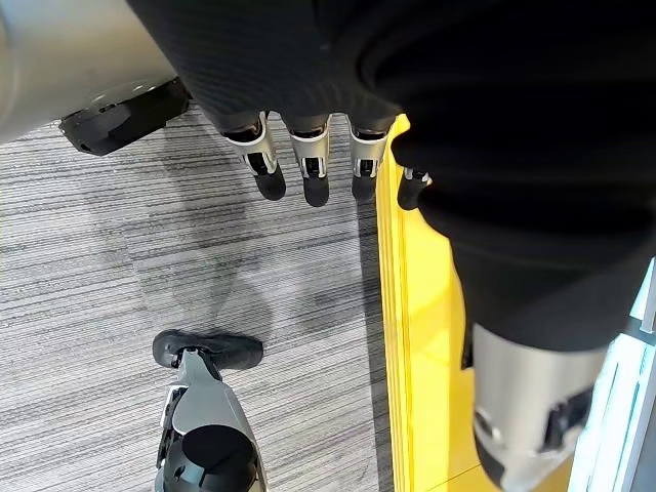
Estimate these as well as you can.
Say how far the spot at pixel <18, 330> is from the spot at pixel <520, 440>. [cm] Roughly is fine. 69 centimetres.
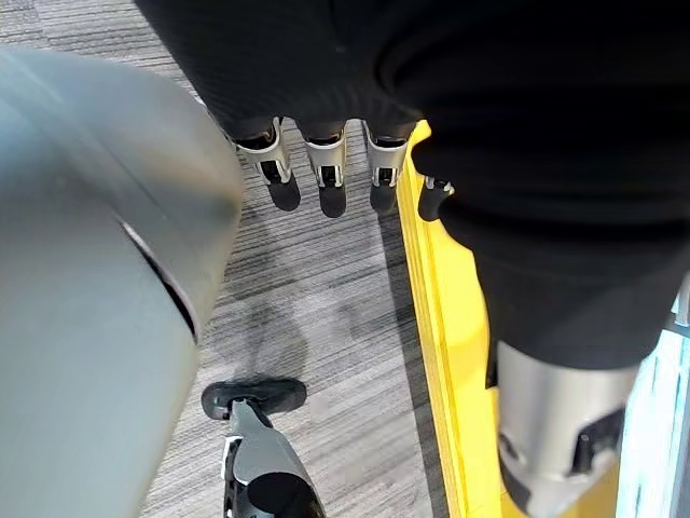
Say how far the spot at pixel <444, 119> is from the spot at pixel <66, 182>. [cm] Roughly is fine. 12 centimetres.
